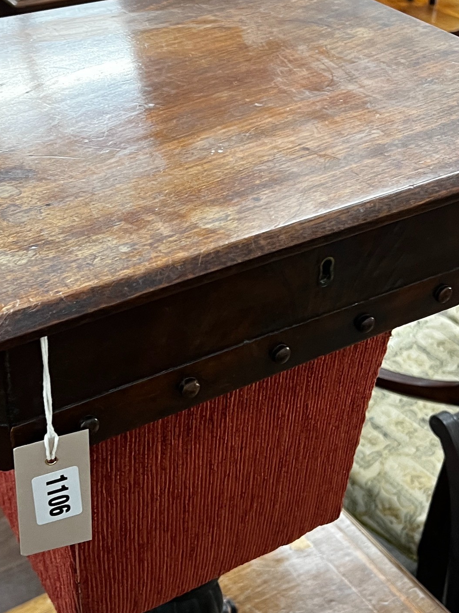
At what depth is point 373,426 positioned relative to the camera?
1699 millimetres

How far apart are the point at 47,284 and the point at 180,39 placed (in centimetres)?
39

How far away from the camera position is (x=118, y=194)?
0.62 metres

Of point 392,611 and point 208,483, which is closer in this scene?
point 208,483

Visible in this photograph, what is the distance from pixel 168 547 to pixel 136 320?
1.01 ft

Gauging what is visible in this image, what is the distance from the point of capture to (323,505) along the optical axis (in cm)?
92

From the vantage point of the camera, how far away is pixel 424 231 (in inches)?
27.1

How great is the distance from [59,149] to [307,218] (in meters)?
0.19

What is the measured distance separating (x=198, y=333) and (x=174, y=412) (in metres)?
0.07

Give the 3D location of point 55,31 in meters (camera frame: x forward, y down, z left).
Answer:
(0.85, -0.25, 0.16)

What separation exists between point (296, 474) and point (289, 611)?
0.44m

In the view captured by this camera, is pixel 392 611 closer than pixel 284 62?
No

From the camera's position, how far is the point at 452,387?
1.60 m

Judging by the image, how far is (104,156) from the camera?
0.66m

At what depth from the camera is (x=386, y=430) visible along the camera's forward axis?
168cm

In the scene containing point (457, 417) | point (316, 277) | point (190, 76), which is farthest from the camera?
point (457, 417)

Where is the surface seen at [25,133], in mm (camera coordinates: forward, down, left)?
(687, -126, 149)

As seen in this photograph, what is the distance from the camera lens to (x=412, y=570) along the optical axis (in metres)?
1.73

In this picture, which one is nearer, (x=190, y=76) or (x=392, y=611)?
(x=190, y=76)

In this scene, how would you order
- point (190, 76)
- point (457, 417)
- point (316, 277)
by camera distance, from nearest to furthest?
point (316, 277), point (190, 76), point (457, 417)

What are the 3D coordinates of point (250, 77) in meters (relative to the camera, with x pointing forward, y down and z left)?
(0.79, -0.19, -0.02)

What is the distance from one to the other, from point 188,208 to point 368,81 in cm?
26

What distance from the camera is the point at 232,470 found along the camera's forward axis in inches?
32.2
